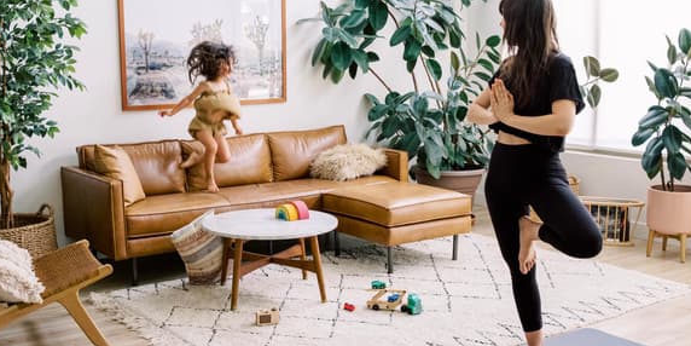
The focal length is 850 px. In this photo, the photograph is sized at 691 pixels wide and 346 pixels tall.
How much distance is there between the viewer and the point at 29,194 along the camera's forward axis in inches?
205

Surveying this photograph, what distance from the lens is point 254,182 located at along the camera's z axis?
5.68 meters

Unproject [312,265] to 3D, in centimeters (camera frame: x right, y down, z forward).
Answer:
(-18, 49, 444)

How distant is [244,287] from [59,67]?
1569mm

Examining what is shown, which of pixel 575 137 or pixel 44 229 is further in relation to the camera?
pixel 575 137

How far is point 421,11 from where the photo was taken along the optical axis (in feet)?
20.6

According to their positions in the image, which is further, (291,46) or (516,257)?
(291,46)

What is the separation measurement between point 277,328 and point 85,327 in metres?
0.89

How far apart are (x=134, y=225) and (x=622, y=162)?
3462 millimetres

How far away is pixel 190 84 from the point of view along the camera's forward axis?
568 cm

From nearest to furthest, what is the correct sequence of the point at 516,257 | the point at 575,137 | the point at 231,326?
the point at 516,257
the point at 231,326
the point at 575,137

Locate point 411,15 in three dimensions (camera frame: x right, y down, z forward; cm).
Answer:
(47, -114, 617)

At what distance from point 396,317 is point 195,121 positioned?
1.93 meters

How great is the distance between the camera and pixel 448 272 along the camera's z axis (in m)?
5.02

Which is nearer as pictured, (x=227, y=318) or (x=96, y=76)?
(x=227, y=318)

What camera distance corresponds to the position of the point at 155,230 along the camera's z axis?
4723mm

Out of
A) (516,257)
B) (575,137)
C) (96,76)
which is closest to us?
(516,257)

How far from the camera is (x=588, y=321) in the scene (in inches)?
164

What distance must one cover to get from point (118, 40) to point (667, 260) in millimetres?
3720

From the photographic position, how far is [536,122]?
3010 mm

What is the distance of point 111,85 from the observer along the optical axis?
5.41 meters

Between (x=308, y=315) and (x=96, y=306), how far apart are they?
1149mm

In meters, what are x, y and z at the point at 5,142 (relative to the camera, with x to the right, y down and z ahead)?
(-1.83, -0.17, 4.48)
